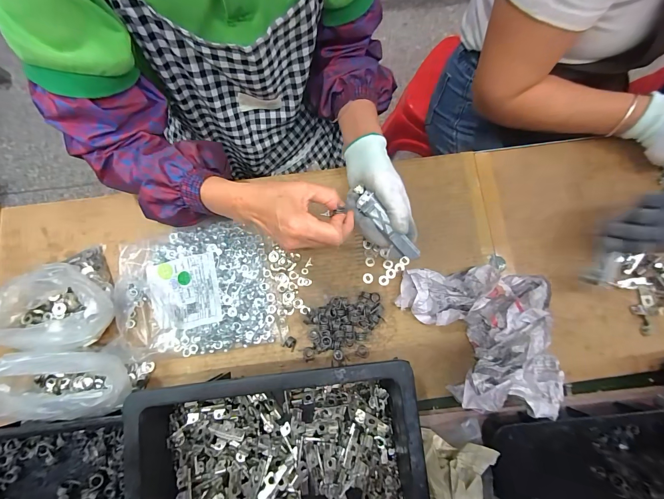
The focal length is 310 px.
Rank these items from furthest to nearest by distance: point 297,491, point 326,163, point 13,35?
point 326,163 → point 297,491 → point 13,35

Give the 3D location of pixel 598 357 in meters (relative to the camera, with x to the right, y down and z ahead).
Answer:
(0.391, 0.158, 0.448)

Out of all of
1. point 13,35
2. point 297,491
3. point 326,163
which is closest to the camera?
point 13,35

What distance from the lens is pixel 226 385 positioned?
33.7cm

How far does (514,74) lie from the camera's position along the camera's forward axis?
43.5 cm

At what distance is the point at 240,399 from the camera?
0.397 m

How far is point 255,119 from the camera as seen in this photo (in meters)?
0.466

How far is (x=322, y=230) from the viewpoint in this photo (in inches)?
12.04

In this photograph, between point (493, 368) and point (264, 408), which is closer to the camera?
point (493, 368)

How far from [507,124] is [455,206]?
16.8cm

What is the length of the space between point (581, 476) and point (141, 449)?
53.8cm

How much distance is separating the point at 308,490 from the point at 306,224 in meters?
0.340

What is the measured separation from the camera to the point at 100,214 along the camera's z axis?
0.471m

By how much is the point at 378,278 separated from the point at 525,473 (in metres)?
0.317

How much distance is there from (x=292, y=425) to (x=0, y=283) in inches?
18.57

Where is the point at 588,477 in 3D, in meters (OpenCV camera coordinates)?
(0.332, 0.294, 0.396)

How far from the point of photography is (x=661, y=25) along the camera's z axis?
0.381m

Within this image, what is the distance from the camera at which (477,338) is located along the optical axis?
1.413ft

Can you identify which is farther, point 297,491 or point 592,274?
point 592,274

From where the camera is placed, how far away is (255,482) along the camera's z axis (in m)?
0.374

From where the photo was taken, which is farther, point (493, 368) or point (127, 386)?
point (127, 386)

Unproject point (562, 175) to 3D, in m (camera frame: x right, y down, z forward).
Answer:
(0.365, -0.116, 0.483)

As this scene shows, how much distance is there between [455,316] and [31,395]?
54.9cm
